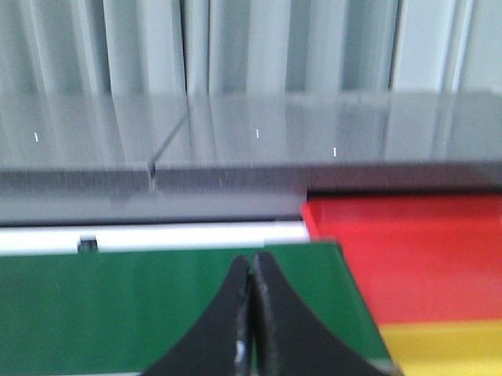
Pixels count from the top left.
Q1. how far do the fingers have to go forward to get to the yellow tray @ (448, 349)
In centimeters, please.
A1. 16.5

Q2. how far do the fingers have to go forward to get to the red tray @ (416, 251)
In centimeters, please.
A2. 33.9

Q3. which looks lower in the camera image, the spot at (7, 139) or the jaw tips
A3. the jaw tips

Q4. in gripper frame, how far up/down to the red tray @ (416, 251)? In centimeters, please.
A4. 19.1 down

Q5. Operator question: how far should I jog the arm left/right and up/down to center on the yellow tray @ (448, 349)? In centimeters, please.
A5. 16.7 to the right, 18.3 down

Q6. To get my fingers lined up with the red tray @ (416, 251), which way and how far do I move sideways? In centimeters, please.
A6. 20.9 to the right

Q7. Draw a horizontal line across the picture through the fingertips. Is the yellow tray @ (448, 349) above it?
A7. no

